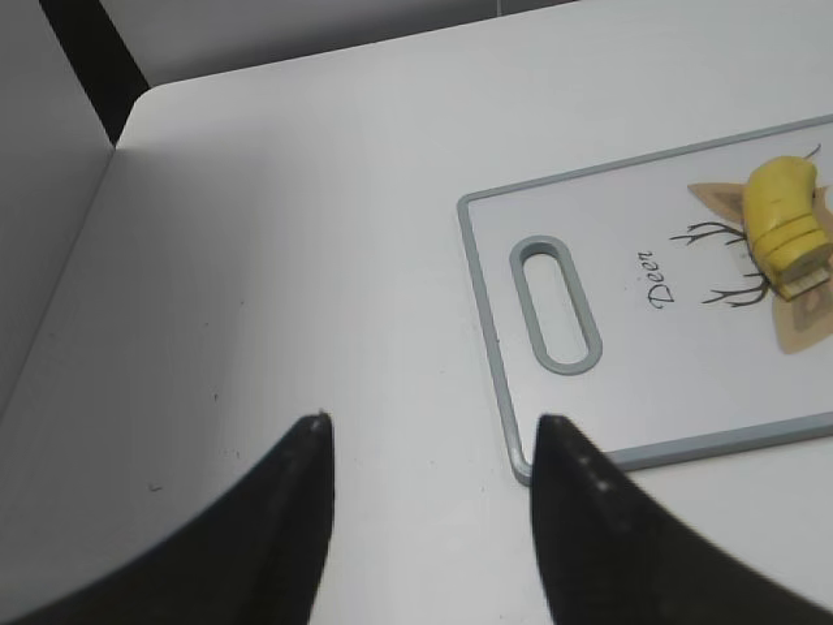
the cutting board @ (x=674, y=374) left/right from fingers	right by 13.7 centimetres
gripper advance to level with the cutting board @ (x=674, y=374)	21.8 centimetres
